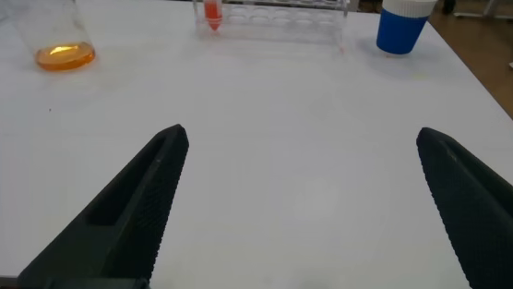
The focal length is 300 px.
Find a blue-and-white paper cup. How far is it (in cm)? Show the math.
Pixel: (410, 1)
Edges: (381, 16), (425, 23)
Span in the image = √((425 - 381)² + (23 - 16)²) = 45 px
Physical span ≈ 6.4 cm
Depth = focal length × physical span / span in the image = 300 × 6.4 / 45 = 42.7 cm
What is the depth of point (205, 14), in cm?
48.9
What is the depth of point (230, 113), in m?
0.363
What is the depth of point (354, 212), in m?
0.271
